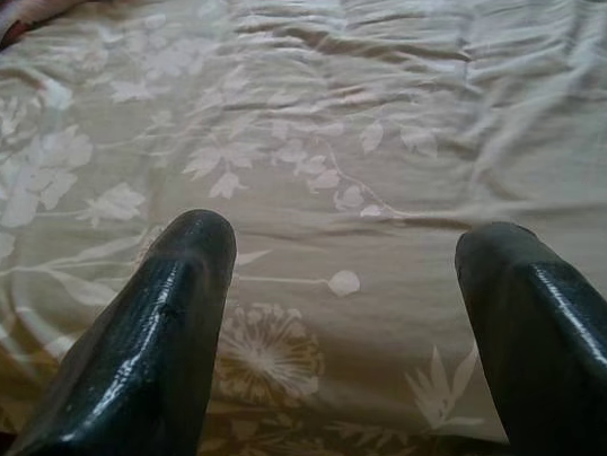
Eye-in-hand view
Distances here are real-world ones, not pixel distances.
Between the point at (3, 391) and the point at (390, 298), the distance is 33.4 cm.
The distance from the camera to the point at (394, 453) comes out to 35.7 cm.
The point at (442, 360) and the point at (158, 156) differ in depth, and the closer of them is the point at (442, 360).
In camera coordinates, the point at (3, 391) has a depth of 39.1 cm.
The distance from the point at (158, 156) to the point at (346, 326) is 24.4 cm.
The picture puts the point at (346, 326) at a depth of 32.2 cm.
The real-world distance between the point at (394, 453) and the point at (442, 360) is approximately 10.5 cm.
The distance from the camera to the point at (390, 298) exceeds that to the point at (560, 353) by 26.1 cm.
